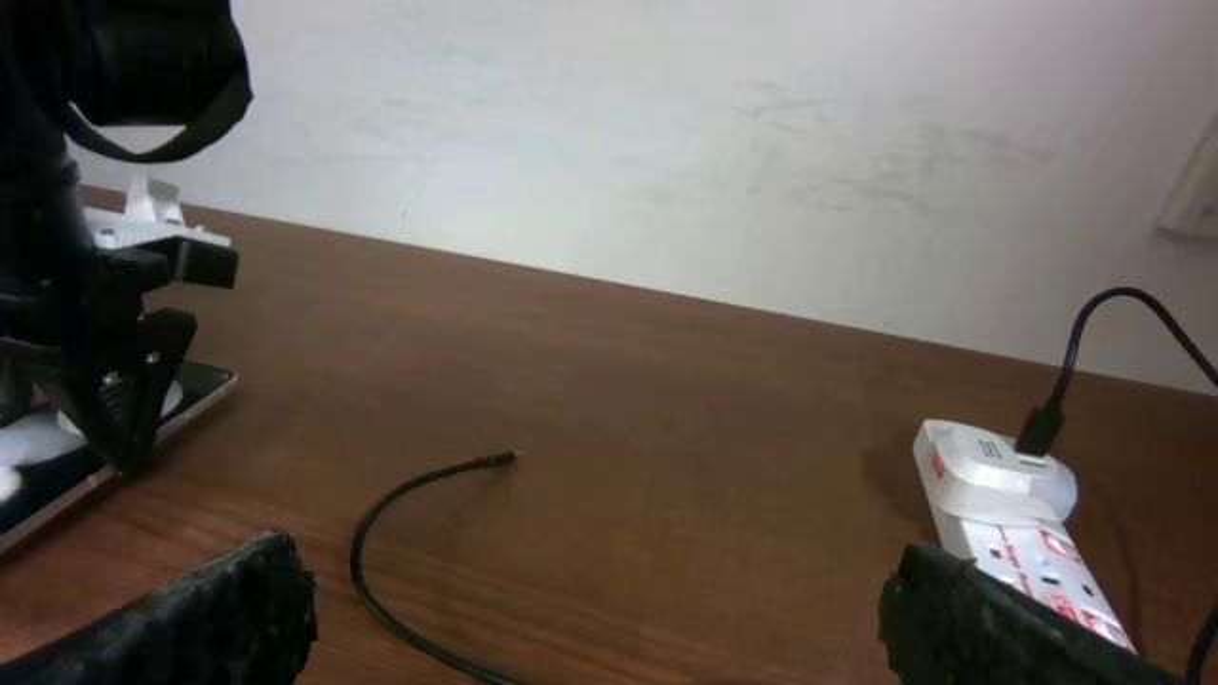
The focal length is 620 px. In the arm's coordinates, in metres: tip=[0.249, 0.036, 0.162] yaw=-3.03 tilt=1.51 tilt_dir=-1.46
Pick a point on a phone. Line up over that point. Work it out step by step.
Phone: at (69, 476)
Spot straight below the gripper: below the image
Offset right in the image ≈ -0.245 m
Offset up in the image ≈ 0.159 m
Image right, in the arm's axes = (cos(yaw), sin(yaw)) = (cos(-3.03), sin(-3.03)) = (-0.994, -0.111)
Image up, in the arm's axes = (-sin(yaw), cos(yaw)) = (0.111, -0.994)
Move = offset right × image right + offset up × image up = -0.245 × (-0.994, -0.111) + 0.159 × (0.111, -0.994) = (0.261, -0.131) m
New position = tip + move = (0.249, 0.036) + (0.261, -0.131) = (0.510, -0.095) m
Distance to move = √(0.261² + (-0.131)²) = 0.292 m
Lined up before the move (within 0.02 m)? 0.292 ≥ 0.02, so no
